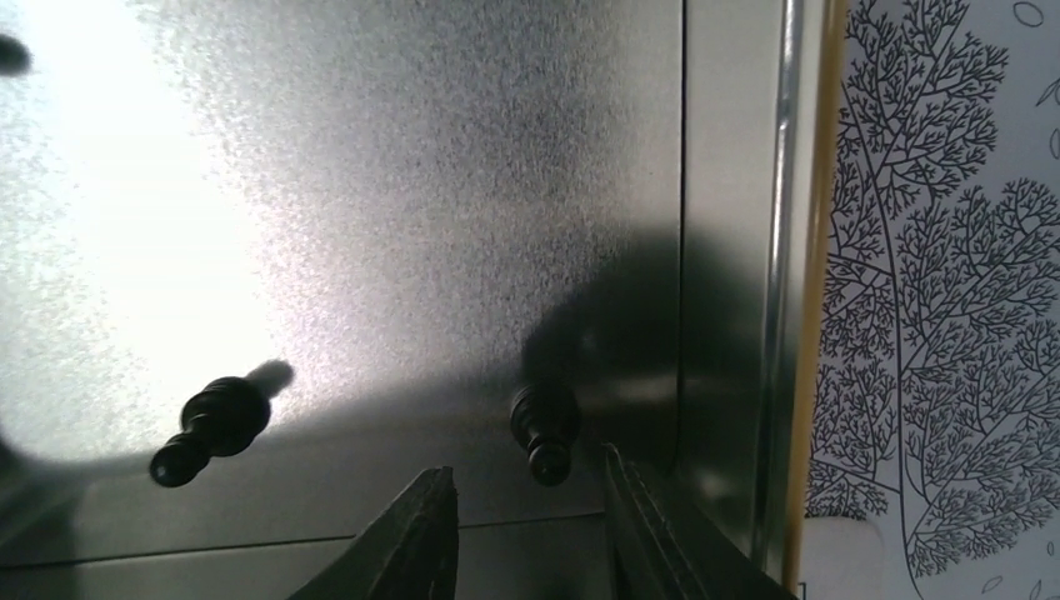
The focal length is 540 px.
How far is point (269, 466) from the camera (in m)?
0.126
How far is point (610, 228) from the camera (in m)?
0.114
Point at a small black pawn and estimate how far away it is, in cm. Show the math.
Pixel: (226, 411)
Edge pixels: (158, 483), (255, 386)
Size in pixels = √((255 - 158)² + (483 - 386)²) = 137 px
Real size ≈ 2.7 cm
Depth = focal length · real size / size in pixels = 540 · 2.7 / 137 = 10.6 cm
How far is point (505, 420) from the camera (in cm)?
12.5
